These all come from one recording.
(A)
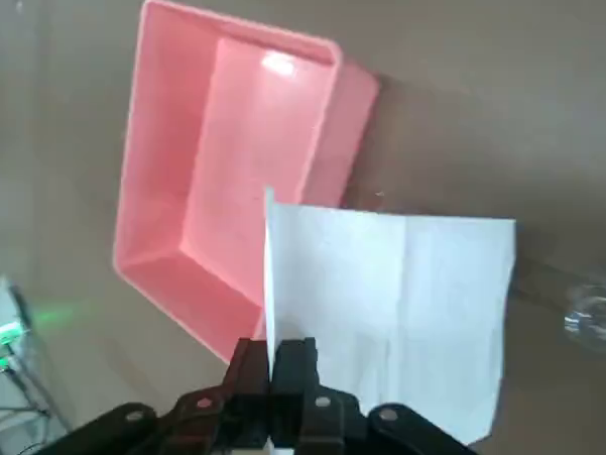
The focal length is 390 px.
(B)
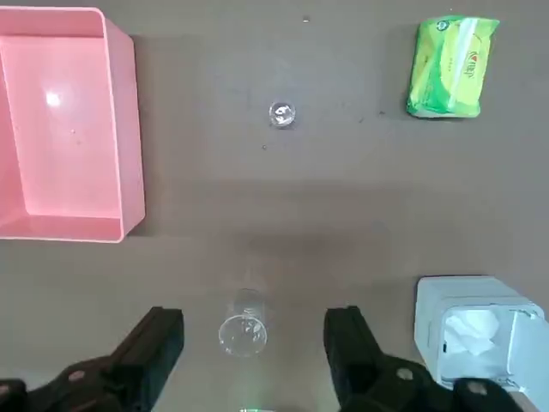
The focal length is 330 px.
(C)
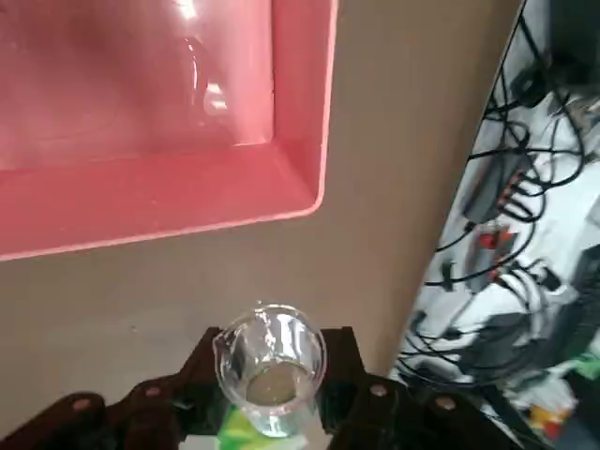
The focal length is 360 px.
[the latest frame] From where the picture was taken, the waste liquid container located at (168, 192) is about 10.4 inches away.
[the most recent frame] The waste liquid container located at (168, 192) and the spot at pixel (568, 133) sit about 17.8 inches from each other.
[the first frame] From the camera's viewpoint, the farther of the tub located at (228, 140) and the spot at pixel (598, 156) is the tub located at (228, 140).
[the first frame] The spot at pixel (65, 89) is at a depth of 27.2 inches.
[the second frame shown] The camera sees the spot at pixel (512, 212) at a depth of 22.2 inches.
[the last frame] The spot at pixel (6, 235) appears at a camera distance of 8.7 inches.
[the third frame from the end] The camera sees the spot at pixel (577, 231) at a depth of 12.1 inches.
